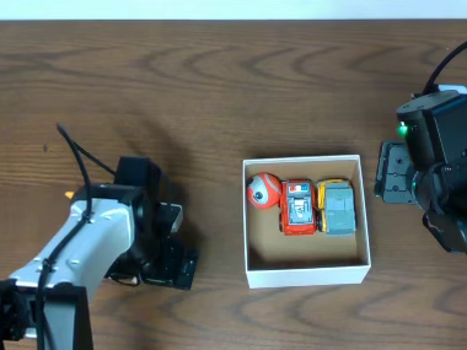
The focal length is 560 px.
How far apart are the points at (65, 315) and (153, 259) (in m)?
0.327
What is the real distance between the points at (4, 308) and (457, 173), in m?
0.409
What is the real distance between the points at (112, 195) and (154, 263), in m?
0.168
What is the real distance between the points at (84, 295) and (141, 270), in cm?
32.2
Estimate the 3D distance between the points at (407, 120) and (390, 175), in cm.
12.2
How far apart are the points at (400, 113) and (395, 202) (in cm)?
14.1
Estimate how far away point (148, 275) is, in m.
0.798
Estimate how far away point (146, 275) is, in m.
0.798
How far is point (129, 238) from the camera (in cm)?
62.9
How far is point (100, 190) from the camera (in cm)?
65.0
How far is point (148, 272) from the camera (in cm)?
79.0
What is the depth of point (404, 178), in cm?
62.5
